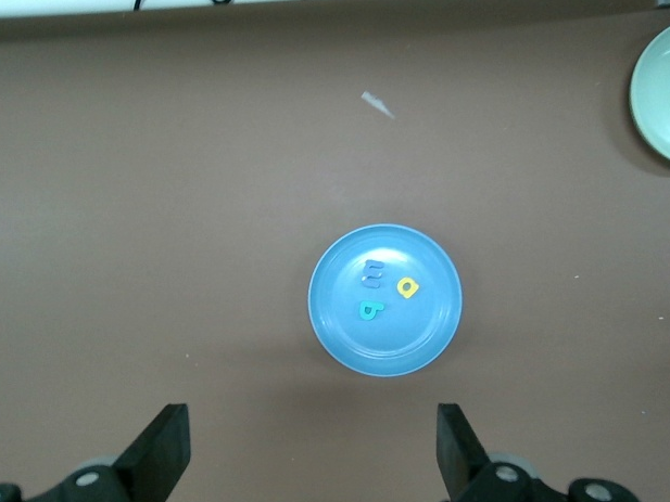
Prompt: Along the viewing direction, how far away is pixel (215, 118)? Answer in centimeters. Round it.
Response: 58 centimeters

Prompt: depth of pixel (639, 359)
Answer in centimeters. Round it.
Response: 55 centimeters

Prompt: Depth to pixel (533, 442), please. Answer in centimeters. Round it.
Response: 56 centimeters

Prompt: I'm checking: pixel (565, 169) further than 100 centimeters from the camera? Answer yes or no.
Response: No

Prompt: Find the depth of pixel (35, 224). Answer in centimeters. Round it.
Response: 59 centimeters

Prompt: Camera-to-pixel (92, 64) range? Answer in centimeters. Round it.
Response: 59 centimeters

